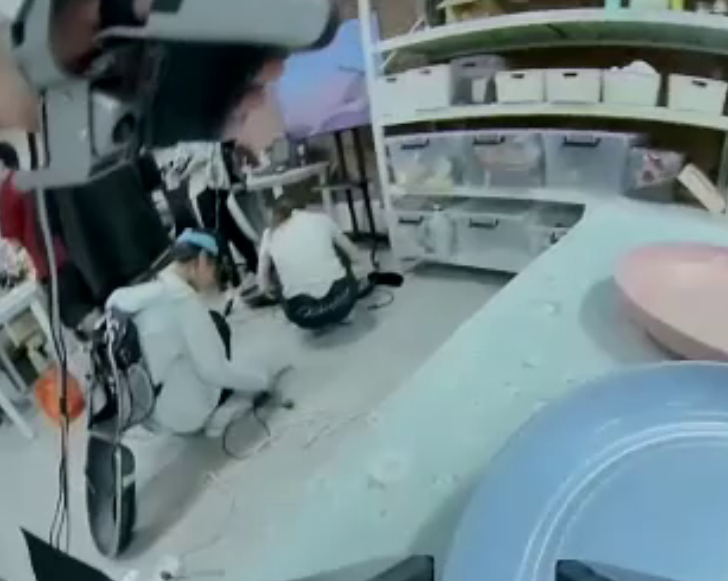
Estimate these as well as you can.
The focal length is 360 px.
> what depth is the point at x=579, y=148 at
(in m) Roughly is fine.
1.51
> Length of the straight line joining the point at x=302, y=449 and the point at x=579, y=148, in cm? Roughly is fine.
184
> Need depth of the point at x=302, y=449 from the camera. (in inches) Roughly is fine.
57
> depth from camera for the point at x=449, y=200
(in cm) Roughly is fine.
228
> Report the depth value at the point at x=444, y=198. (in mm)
2324
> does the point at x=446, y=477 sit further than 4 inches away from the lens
yes
